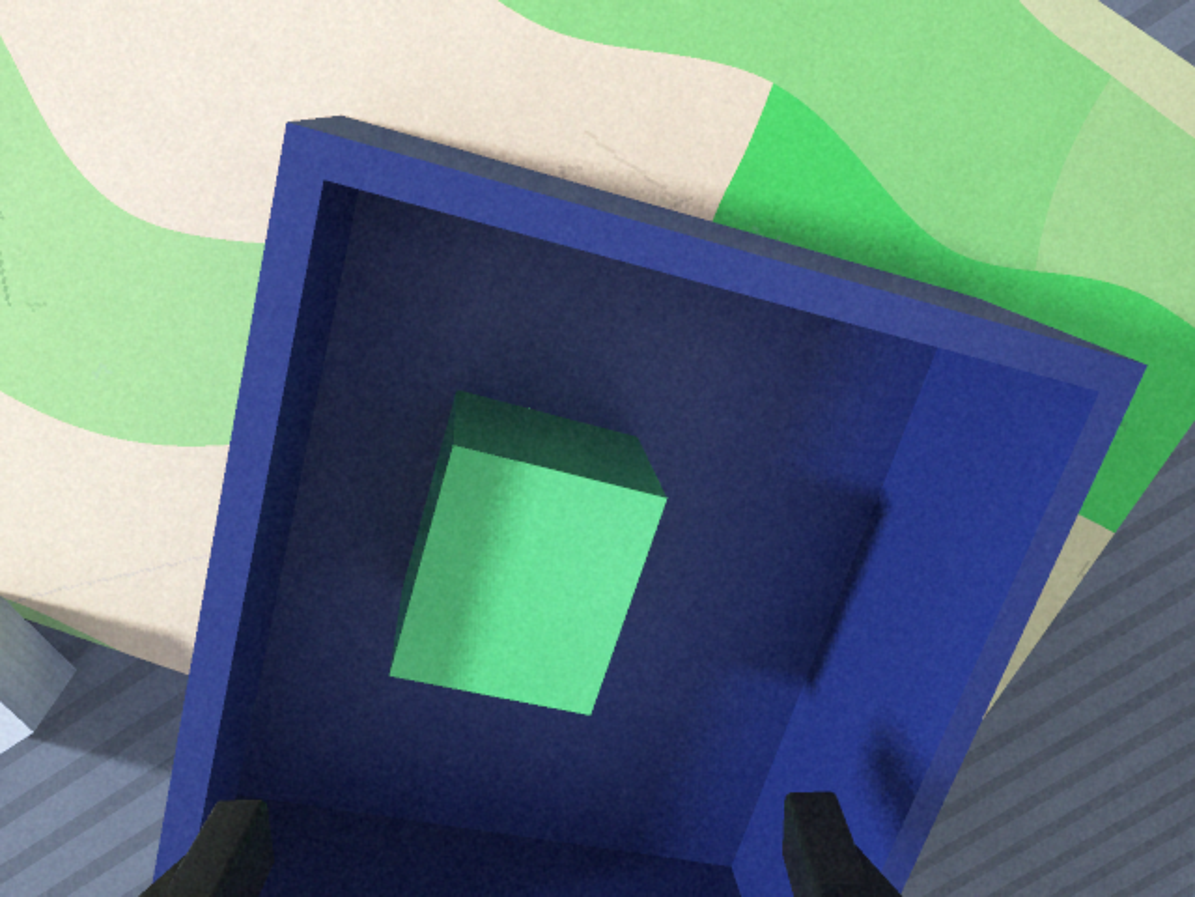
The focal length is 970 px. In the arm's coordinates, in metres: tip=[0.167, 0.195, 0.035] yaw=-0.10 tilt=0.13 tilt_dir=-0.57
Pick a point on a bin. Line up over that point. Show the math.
Bin: at (760, 583)
Where the gripper would land: (511, 604)
Gap right in the image ≈ 0.057 m
Gap up in the image ≈ -0.017 m (measured parallel to the ground, though from here the point appears above the landing spot)
Image right, in the arm's axes = (cos(yaw), sin(yaw)) = (cos(-0.10), sin(-0.10)) = (0.995, -0.100)
Image up, in the arm's axes = (-sin(yaw), cos(yaw)) = (0.100, 0.995)
Move = gap right · image right + gap up · image up = 0.057 · (0.995, -0.100) + (-0.017) · (0.100, 0.995) = (0.055, -0.023) m
Target = tip + move = (0.167, 0.195) + (0.055, -0.023) = (0.222, 0.172) m
Length of the move = √(0.055² + (-0.023)²) = 0.060 m
Lined up already (within 0.02 m)? 0.060 ≥ 0.02, so no
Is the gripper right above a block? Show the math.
Block: at (525, 555)
Where the gripper would land: (511, 604)
Gap right in the image ≈ 0.003 m
Gap up in the image ≈ 0.010 m
Image right, in the arm's axes = (cos(yaw), sin(yaw)) = (cos(-0.10), sin(-0.10)) = (0.995, -0.100)
Image up, in the arm's axes = (-sin(yaw), cos(yaw)) = (0.100, 0.995)
Move = gap right · image right + gap up · image up = 0.003 · (0.995, -0.100) + 0.010 · (0.100, 0.995) = (0.004, 0.010) m
Target = tip + move = (0.167, 0.195) + (0.004, 0.010) = (0.171, 0.205) m
Length of the move = √(0.004² + 0.010²) = 0.011 m
Lined up (within 0.02 m)? 0.011 < 0.02, so yes
